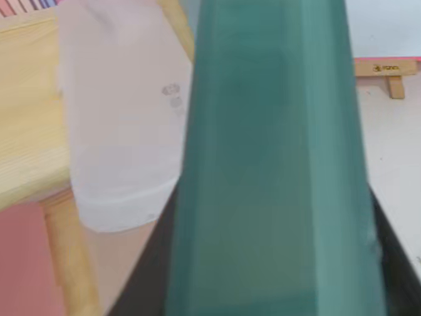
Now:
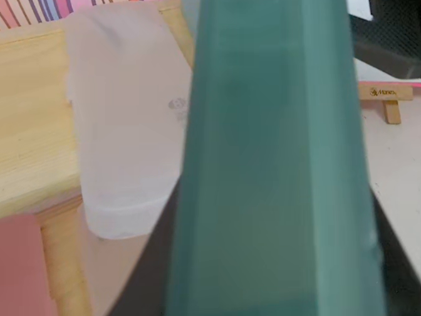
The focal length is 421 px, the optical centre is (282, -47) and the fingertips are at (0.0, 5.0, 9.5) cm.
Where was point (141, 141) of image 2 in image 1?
[135, 131]
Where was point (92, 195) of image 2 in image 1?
[83, 190]
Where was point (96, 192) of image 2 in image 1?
[87, 186]
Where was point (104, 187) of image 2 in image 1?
[96, 181]
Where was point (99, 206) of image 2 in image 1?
[92, 200]
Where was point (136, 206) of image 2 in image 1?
[131, 197]
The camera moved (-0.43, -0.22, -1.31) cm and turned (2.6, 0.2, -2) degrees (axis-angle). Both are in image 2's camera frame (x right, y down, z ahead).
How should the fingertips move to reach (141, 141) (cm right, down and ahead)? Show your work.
In image 1: (135, 131)
Lens distortion: small
Without the rotation = (135, 131) rotated by (-2.6, -0.2, 2) degrees = (124, 149)
Disparity in x = 124 - 141 = -17 px
Pixels from centre = 124 - 282 = -158 px
Depth = (focal length * move right - pixels from centre * move ahead) / disparity = (421 * (-0.43) - (-158) * (-1.31)) / (-17) = (-181.03 - 206.98) / (-17) = -388.01 / (-17) = 22.8 cm
Right of the camera ≈ -7.6 cm
Down from the camera ≈ 9.5 cm
Offset = (right, down, depth) - fingertips = (-7.6, 9.5, 22.8) - (0.0, 5.0, 9.5) = (-7.6, 4.5, 13.3) cm
Would the fingertips close on that exact spot? no
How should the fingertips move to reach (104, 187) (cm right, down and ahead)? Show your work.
In image 1: (96, 181)
Lens distortion: small
Without the rotation = (96, 181) rotated by (-2.6, -0.2, 2) degrees = (81, 200)
Disparity in x = 81 - 104 = -23 px
Pixels from centre = 81 - 282 = -201 px
Depth = (focal length * move right - pixels from centre * move ahead) / disparity = (421 * (-0.43) - (-201) * (-1.31)) / (-23) = (-181.03 - 263.31) / (-23) = -444.34 / (-23) = 19.3 cm
Right of the camera ≈ -8.2 cm
Down from the camera ≈ 10.1 cm
Offset = (right, down, depth) - fingertips = (-8.2, 10.1, 19.3) - (0.0, 5.0, 9.5) = (-8.2, 5.1, 9.8) cm
Would the fingertips close on that exact spot? no
